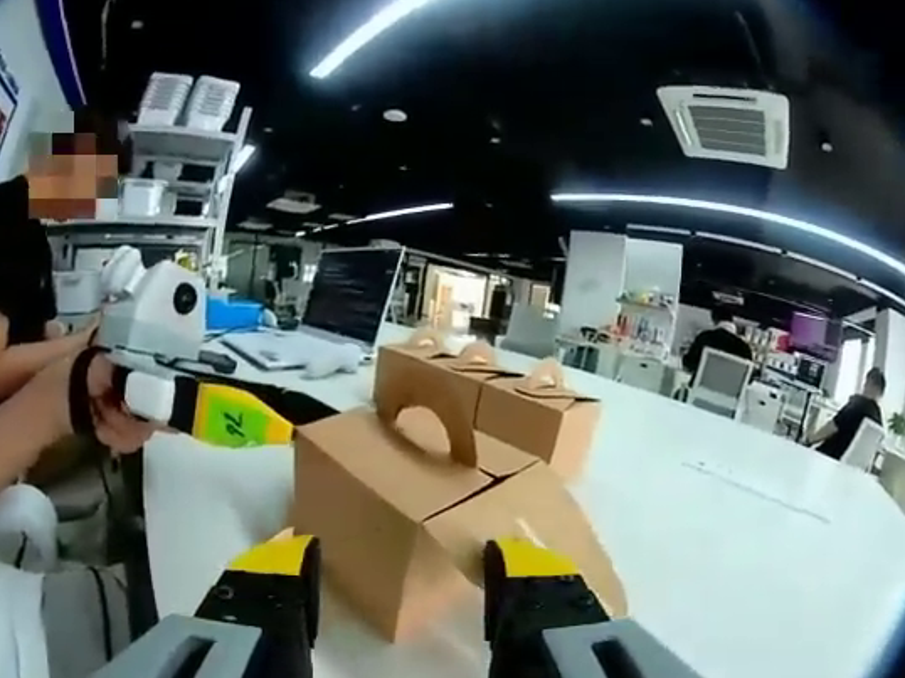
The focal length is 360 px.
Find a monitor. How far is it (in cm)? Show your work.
Location: (350, 296)
Edge pixels: (338, 337), (364, 248)
Apparent span = sqrt((364 - 338)^2 + (337 - 248)^2) = 93 px
Real span ≈ 23.0 cm
Depth = focal length * real span / apparent span = 360 * 23.0 / 93 = 89.0 cm
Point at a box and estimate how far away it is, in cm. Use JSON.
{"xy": [529, 411], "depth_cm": 30.7}
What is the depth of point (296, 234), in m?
5.481
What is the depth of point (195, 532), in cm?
18.7
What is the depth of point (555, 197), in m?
3.833
